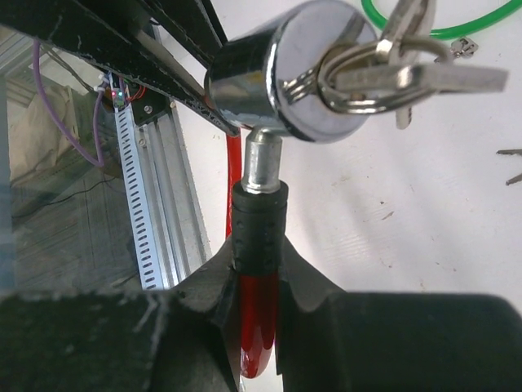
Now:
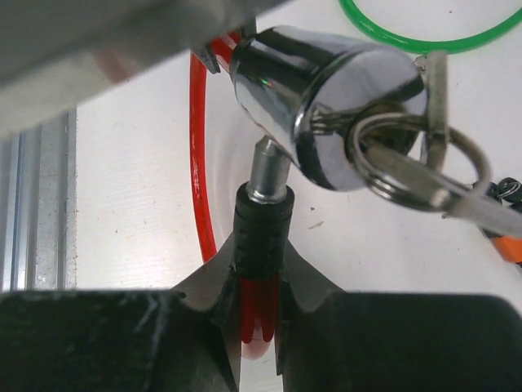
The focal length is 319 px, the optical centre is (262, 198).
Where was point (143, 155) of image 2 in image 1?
hidden
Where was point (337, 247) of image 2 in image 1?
[410, 231]
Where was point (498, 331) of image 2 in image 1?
on the gripper
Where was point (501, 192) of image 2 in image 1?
out of view
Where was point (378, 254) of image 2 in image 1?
[448, 230]
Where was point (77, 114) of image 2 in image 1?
[192, 174]
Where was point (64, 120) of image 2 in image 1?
[184, 180]
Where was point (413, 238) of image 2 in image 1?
[479, 210]
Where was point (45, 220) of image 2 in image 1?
[190, 253]
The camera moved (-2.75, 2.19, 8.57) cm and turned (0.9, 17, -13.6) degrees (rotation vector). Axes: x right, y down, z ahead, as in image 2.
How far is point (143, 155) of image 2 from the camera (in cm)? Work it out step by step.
Match in image 1: hidden, so can't triangulate
Estimated depth ≈ 32.6 cm
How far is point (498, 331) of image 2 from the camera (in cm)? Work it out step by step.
Match in image 1: it moves with the camera, so can't triangulate
Estimated depth ≈ 3.2 cm
